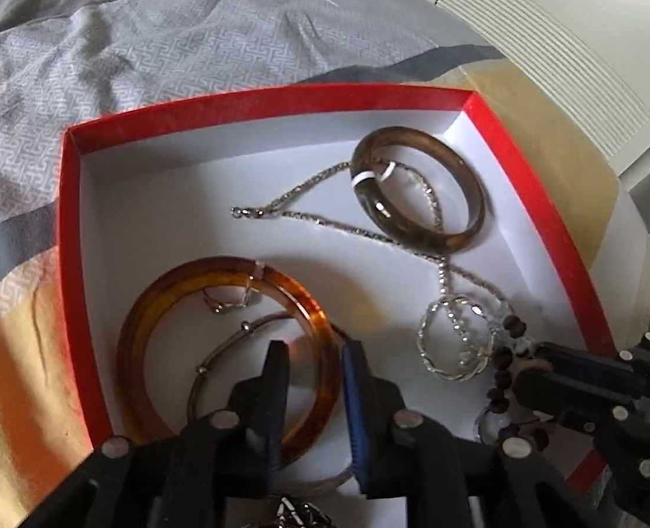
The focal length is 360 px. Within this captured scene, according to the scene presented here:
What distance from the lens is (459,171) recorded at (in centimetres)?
18.8

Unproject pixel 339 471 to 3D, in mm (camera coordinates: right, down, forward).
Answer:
(6, 76, 116)

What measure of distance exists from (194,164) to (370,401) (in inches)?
4.79

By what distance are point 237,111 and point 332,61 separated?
10.1 centimetres

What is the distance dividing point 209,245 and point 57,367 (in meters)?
0.077

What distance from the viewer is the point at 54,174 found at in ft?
0.409

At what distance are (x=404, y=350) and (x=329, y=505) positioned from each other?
6.9 centimetres

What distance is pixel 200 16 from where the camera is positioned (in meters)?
0.195

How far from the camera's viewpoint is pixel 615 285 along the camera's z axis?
0.643ft

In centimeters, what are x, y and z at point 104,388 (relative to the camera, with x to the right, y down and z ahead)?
(-6.6, 3.8, 8.9)

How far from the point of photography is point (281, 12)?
0.718 ft

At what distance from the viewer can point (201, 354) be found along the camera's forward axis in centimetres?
12.0

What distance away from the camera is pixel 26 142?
12.5 cm

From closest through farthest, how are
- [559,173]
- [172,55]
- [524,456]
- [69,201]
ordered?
1. [524,456]
2. [69,201]
3. [172,55]
4. [559,173]

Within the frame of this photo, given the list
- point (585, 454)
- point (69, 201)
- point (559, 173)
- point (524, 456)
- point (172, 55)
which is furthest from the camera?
point (559, 173)

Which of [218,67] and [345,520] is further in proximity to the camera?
[218,67]

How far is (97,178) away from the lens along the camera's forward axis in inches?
4.90

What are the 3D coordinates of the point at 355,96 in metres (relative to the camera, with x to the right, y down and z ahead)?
(0.015, -0.077, 0.154)

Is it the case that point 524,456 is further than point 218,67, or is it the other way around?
point 218,67

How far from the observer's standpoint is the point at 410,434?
0.241 ft

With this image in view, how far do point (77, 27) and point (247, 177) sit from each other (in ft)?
0.600

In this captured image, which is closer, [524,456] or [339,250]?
[524,456]

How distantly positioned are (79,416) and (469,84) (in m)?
0.315
